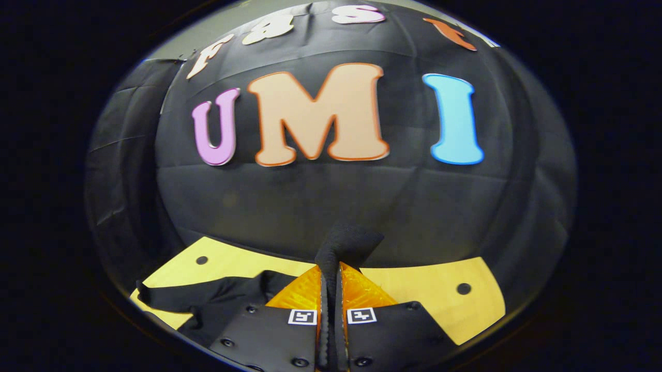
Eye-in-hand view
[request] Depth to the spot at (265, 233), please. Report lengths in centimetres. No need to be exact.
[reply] Looks like 53 centimetres.
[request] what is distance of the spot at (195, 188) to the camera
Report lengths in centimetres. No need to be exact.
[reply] Depth: 51 centimetres.
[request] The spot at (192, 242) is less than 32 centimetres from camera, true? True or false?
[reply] false
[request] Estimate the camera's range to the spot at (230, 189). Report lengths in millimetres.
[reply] 502 millimetres.
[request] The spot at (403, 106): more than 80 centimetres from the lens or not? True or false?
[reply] false
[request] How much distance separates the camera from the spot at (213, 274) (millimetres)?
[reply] Close to 377 millimetres.
